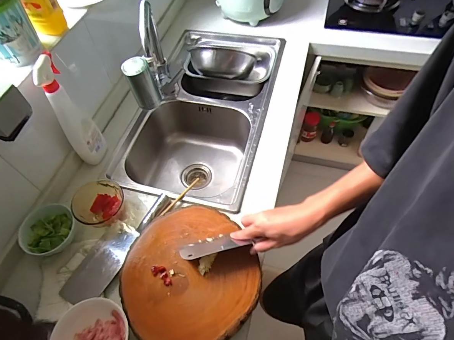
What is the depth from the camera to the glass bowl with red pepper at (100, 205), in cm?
72.9
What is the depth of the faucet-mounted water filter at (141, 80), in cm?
66.4
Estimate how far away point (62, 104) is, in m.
0.671
